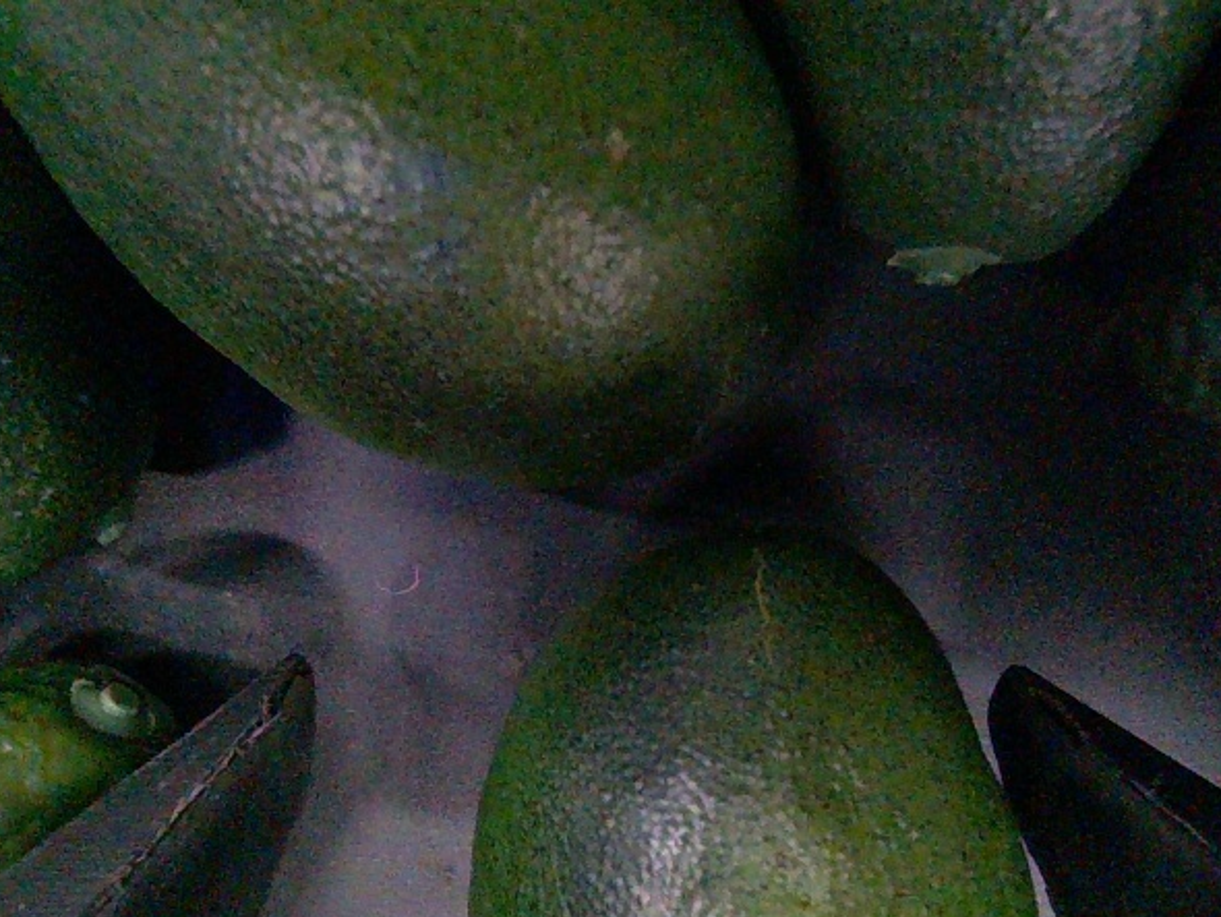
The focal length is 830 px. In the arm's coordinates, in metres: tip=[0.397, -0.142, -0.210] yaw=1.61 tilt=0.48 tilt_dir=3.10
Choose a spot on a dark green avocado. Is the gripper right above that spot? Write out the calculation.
Dark green avocado: at (750, 787)
Going straight down, the gripper lands at: (648, 691)
Offset right in the image ≈ 0.004 m
Offset up in the image ≈ 0.001 m
Image right, in the arm's axes = (cos(yaw), sin(yaw)) = (cos(1.61), sin(1.61)) = (-0.039, 0.999)
Image up, in the arm's axes = (-sin(yaw), cos(yaw)) = (-0.999, -0.039)
Move = offset right × image right + offset up × image up = 0.004 × (-0.039, 0.999) + 0.001 × (-0.999, -0.039) = (-0.001, 0.004) m
Target = tip + move = (0.397, -0.142) + (-0.001, 0.004) = (0.396, -0.138) m
Length of the move = √((-0.001)² + 0.004²) = 0.004 m
Lined up (within 0.02 m)? 0.004 < 0.02, so yes
